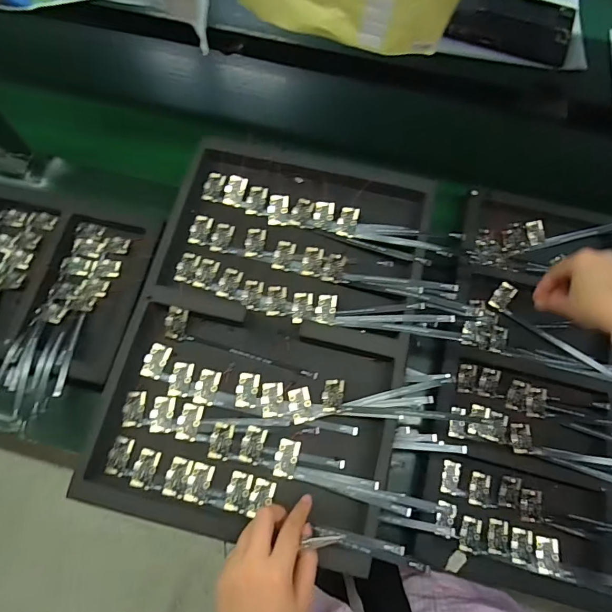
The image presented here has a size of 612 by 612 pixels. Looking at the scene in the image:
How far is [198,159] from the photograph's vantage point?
20.66 inches

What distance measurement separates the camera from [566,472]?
19.35 inches

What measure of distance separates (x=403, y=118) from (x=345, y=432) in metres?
0.694

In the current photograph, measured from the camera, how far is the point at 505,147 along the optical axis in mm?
784

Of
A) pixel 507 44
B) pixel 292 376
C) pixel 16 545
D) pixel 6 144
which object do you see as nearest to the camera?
pixel 292 376

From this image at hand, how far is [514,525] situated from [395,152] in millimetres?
726

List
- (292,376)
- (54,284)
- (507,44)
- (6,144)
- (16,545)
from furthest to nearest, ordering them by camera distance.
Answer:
(16,545) → (507,44) → (6,144) → (54,284) → (292,376)

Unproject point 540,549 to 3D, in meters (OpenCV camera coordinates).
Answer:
(0.267, 0.278, 0.476)

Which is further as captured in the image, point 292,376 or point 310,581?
point 292,376

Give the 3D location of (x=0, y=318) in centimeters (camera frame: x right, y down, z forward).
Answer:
(-38.6, 1.6, 52.5)

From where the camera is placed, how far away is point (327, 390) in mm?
453

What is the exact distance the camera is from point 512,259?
1.907 ft

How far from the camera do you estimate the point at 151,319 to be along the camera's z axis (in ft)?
1.532

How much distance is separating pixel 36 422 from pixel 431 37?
0.576m

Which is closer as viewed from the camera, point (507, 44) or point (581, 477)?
point (581, 477)

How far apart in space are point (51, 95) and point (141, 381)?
60.8 cm

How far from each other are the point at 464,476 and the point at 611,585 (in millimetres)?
176

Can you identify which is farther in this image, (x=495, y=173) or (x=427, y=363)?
(x=495, y=173)

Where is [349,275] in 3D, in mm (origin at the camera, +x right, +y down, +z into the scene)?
(52, -36, 491)

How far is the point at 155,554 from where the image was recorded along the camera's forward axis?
1.173m

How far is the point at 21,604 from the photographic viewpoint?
1103mm

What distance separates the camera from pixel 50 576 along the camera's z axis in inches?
44.07

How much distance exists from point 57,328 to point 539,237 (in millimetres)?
656
